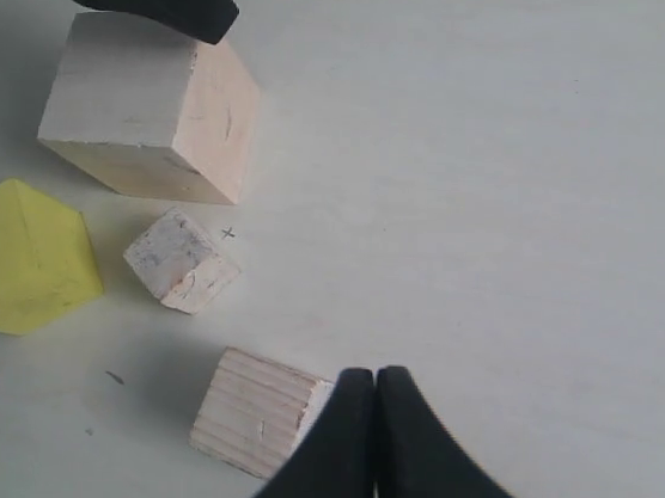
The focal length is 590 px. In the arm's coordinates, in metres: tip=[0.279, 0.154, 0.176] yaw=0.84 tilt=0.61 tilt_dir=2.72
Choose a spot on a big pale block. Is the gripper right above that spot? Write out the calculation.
Big pale block: at (150, 110)
Spot straight below the gripper: (442, 395)
Error right in the picture ≈ -0.139 m
Error up in the picture ≈ 0.137 m
Picture right, in the arm's axes = (cos(yaw), sin(yaw)) = (cos(0.84), sin(0.84)) = (0.667, 0.745)
Picture up, in the arm's axes = (-sin(yaw), cos(yaw)) = (-0.745, 0.667)
Move = error right · picture right + error up · picture up = -0.139 · (0.667, 0.745) + 0.137 · (-0.745, 0.667) = (-0.195, -0.012) m
New position = tip + move = (0.279, 0.154) + (-0.195, -0.012) = (0.084, 0.142) m
Length of the move = √((-0.195)² + (-0.012)²) = 0.195 m
Lined up (within 0.02 m)? 0.195 ≥ 0.02, so no
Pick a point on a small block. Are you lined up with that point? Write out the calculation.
Small block: at (262, 407)
Spot straight below the gripper: (442, 395)
Error right in the picture ≈ -0.080 m
Error up in the picture ≈ -0.006 m
Picture right, in the arm's axes = (cos(yaw), sin(yaw)) = (cos(0.84), sin(0.84)) = (0.667, 0.745)
Picture up, in the arm's axes = (-sin(yaw), cos(yaw)) = (-0.745, 0.667)
Move = error right · picture right + error up · picture up = -0.080 · (0.667, 0.745) + (-0.006) · (-0.745, 0.667) = (-0.049, -0.064) m
New position = tip + move = (0.279, 0.154) + (-0.049, -0.064) = (0.230, 0.090) m
Length of the move = √((-0.049)² + (-0.064)²) = 0.081 m
Lined up (within 0.02 m)? 0.081 ≥ 0.02, so no
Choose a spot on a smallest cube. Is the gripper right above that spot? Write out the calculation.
Smallest cube: at (174, 258)
Spot straight below the gripper: (442, 395)
Error right in the picture ≈ -0.140 m
Error up in the picture ≈ 0.069 m
Picture right, in the arm's axes = (cos(yaw), sin(yaw)) = (cos(0.84), sin(0.84)) = (0.667, 0.745)
Picture up, in the arm's axes = (-sin(yaw), cos(yaw)) = (-0.745, 0.667)
Move = error right · picture right + error up · picture up = -0.140 · (0.667, 0.745) + 0.069 · (-0.745, 0.667) = (-0.145, -0.058) m
New position = tip + move = (0.279, 0.154) + (-0.145, -0.058) = (0.134, 0.096) m
Length of the move = √((-0.145)² + (-0.058)²) = 0.156 m
Lined up (within 0.02 m)? 0.156 ≥ 0.02, so no
